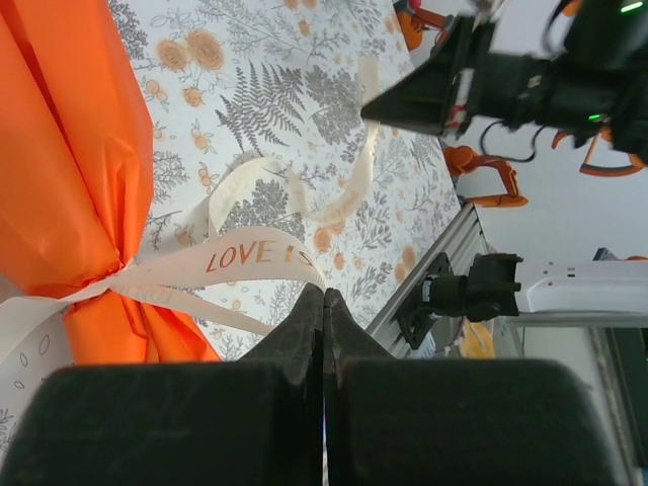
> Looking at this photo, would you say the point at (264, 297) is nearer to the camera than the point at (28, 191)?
no
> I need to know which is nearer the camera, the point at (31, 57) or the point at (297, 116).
point at (31, 57)
